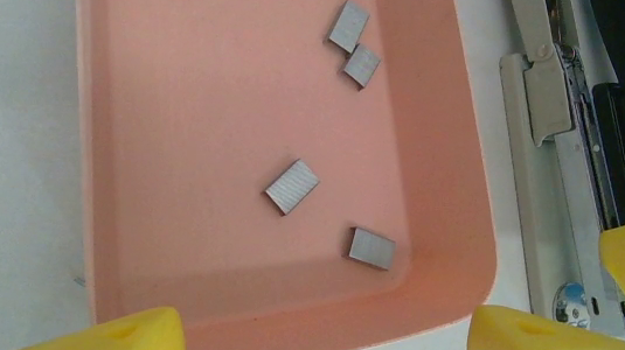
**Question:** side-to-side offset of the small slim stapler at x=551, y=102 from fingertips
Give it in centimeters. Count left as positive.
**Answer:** -10.8

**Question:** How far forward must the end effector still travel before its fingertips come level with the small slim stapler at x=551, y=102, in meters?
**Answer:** 0.138

